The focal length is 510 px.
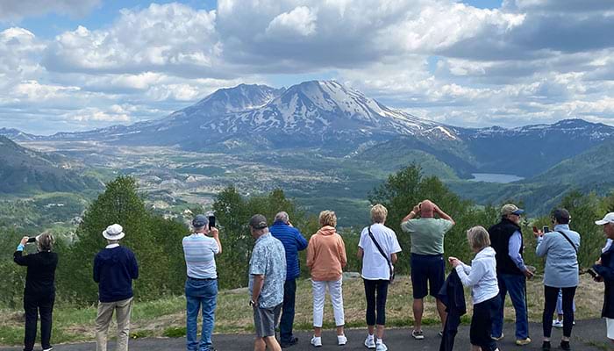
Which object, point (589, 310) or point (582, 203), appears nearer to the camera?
point (589, 310)

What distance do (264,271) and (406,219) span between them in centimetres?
343

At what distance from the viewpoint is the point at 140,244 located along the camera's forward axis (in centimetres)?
3662

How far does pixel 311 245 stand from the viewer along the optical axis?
10398 millimetres

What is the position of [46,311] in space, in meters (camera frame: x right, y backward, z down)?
(-5.48, -10.66, 2.87)

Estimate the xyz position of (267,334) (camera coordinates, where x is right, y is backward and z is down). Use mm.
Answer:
(-708, -8992, 2823)

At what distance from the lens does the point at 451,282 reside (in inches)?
342

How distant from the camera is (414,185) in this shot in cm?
4500

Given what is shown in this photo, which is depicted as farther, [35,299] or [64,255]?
[64,255]

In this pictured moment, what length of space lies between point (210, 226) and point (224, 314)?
5408 millimetres

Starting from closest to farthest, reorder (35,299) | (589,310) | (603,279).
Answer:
(603,279) → (35,299) → (589,310)

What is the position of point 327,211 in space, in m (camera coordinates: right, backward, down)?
(0.43, -10.47, 0.75)

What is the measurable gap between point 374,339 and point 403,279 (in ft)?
36.3

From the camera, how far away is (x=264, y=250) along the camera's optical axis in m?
8.91

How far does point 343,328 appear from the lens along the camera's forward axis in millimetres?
11578

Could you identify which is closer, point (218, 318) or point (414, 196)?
point (218, 318)

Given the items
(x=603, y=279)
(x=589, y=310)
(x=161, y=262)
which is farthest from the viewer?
(x=161, y=262)

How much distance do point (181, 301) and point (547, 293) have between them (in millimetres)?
13207

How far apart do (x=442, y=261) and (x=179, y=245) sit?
39.7 m

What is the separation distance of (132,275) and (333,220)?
13.4ft

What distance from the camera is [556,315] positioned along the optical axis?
41.1 feet

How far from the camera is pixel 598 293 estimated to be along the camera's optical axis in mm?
15977

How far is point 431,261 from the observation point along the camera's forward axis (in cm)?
1032
